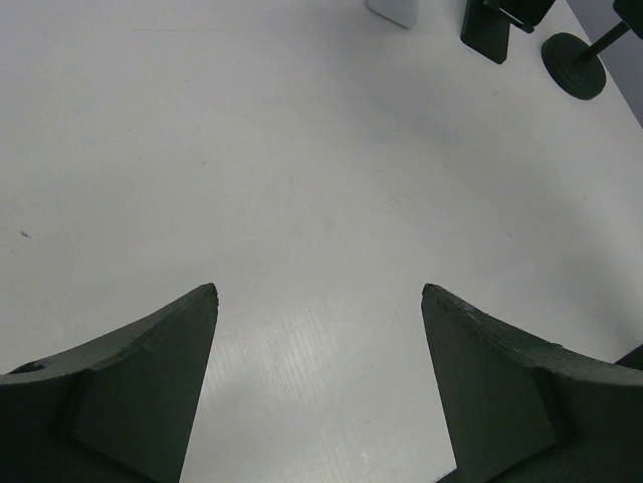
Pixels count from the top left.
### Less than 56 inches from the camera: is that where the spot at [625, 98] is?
Yep

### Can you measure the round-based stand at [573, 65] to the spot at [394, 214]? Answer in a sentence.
The round-based stand at [573, 65] and the spot at [394, 214] sit about 16.6 inches from each other.

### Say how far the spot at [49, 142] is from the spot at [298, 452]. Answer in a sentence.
A straight line from the spot at [49, 142] to the spot at [298, 452] would be 11.5 inches long.

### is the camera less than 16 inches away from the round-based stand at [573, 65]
Nope

